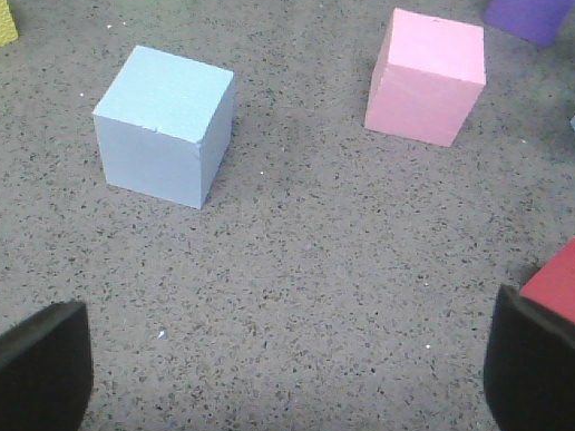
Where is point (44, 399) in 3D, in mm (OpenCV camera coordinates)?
(-36, 27, 82)

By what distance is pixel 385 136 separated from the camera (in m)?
0.384

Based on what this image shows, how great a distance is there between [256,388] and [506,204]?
20.5cm

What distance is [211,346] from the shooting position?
282 mm

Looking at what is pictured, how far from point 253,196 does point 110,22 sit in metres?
0.192

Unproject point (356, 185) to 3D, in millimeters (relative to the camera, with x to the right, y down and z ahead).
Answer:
(45, -20, 356)

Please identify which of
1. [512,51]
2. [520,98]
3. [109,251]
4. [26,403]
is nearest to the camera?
[26,403]

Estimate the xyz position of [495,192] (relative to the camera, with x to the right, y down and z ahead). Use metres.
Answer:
(0.139, -0.016, 0.367)

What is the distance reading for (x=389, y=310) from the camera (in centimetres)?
30.7

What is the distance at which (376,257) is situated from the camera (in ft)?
1.069

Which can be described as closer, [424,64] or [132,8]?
[424,64]

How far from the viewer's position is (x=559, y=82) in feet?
1.454

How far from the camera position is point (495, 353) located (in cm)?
9.6

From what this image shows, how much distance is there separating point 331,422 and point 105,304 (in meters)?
0.130

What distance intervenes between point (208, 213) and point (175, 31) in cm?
17.2

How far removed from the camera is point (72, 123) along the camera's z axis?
35.6cm

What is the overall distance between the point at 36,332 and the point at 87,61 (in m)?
0.349

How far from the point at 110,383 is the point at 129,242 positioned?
8.0 centimetres

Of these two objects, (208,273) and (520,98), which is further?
(520,98)

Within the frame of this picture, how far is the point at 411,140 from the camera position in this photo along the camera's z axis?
1.264ft

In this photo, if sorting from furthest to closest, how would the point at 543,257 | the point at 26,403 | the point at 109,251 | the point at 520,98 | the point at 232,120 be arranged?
the point at 520,98 → the point at 232,120 → the point at 543,257 → the point at 109,251 → the point at 26,403

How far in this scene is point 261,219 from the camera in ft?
1.087
